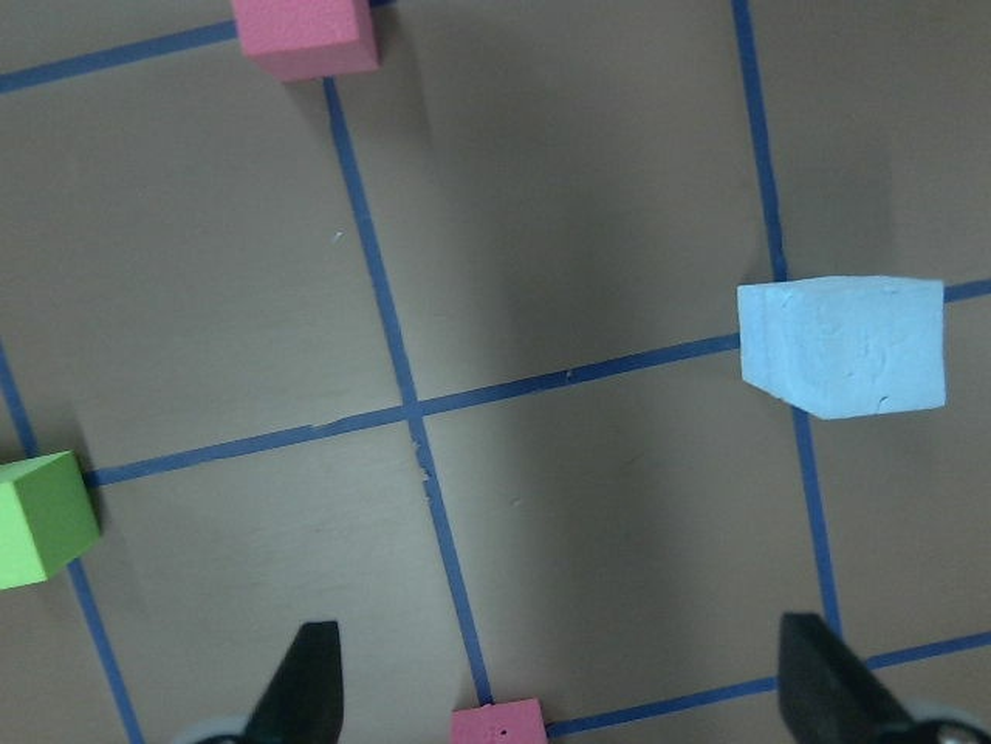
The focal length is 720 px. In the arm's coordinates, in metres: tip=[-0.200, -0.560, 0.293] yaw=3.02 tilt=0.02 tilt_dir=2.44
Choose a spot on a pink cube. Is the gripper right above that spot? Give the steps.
Pink cube: at (507, 721)
Going straight down, the gripper lands at: (516, 408)
Error right in the image ≈ -0.009 m
Error up in the image ≈ -0.206 m
Image right, in the arm's axes = (cos(yaw), sin(yaw)) = (cos(3.02), sin(3.02)) = (-0.993, 0.121)
Image up, in the arm's axes = (-sin(yaw), cos(yaw)) = (-0.121, -0.993)
Move = error right · image right + error up · image up = -0.009 · (-0.993, 0.121) + (-0.206) · (-0.121, -0.993) = (0.034, 0.203) m
Target = tip + move = (-0.200, -0.560) + (0.034, 0.203) = (-0.166, -0.357) m
Distance to move = √(0.034² + 0.203²) = 0.206 m
Lined up (within 0.02 m)? 0.206 ≥ 0.02, so no
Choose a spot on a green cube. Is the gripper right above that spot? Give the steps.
Green cube: at (50, 527)
Going straight down, the gripper lands at: (516, 408)
Error right in the image ≈ -0.276 m
Error up in the image ≈ -0.059 m
Image right, in the arm's axes = (cos(yaw), sin(yaw)) = (cos(3.02), sin(3.02)) = (-0.993, 0.121)
Image up, in the arm's axes = (-sin(yaw), cos(yaw)) = (-0.121, -0.993)
Move = error right · image right + error up · image up = -0.276 · (-0.993, 0.121) + (-0.059) · (-0.121, -0.993) = (0.281, 0.025) m
Target = tip + move = (-0.200, -0.560) + (0.281, 0.025) = (0.081, -0.535) m
Distance to move = √(0.281² + 0.025²) = 0.282 m
Lined up (within 0.02 m)? 0.282 ≥ 0.02, so no
